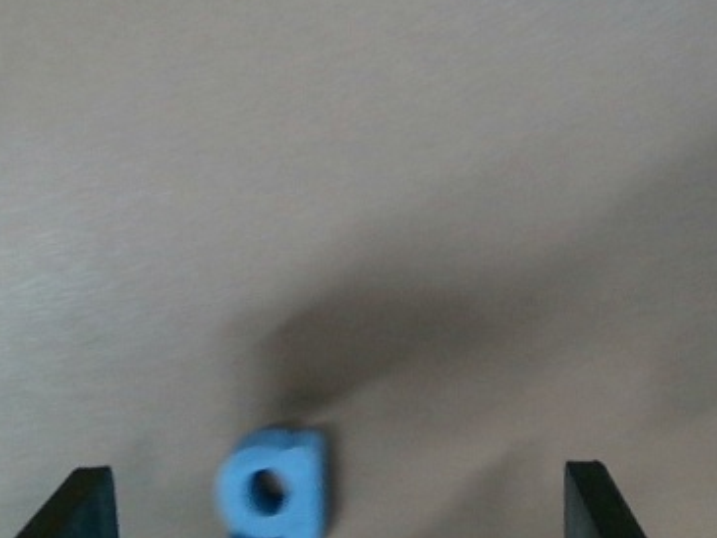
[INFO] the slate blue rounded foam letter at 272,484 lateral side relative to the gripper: Left
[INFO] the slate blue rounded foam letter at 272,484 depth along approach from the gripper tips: 0.8 in
